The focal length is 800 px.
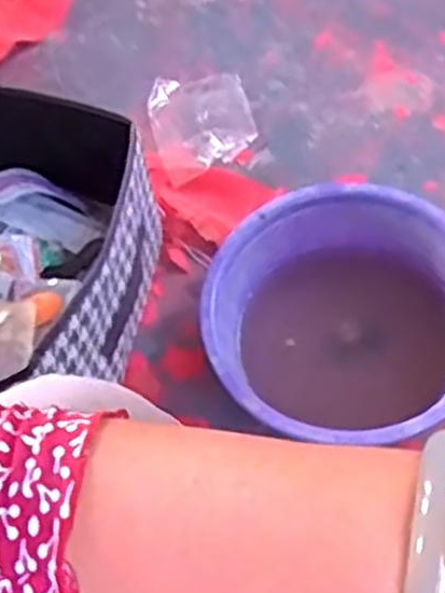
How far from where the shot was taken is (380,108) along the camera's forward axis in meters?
1.070

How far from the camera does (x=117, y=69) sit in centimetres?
113.2

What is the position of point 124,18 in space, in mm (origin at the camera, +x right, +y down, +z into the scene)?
(-130, -376, 1204)

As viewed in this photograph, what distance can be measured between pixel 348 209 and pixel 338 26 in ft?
1.261

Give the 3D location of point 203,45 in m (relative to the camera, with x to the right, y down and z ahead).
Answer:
(-0.022, -0.336, 1.174)

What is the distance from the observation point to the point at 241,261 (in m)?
0.861

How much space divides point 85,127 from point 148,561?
71.8 cm

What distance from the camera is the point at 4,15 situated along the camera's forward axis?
120.8cm

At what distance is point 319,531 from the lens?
0.216 m

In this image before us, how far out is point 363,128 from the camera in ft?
3.470

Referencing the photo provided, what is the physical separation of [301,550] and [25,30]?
1.119 meters

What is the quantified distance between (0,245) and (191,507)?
2.367 feet

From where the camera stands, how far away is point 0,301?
882mm

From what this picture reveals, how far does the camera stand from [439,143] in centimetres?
104.0

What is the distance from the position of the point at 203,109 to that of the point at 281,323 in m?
0.349

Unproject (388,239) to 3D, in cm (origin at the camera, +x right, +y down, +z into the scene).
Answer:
(18.0, -6.0, 87.2)

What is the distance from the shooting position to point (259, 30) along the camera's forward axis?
1.173 m

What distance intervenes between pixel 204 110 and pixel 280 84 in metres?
0.113
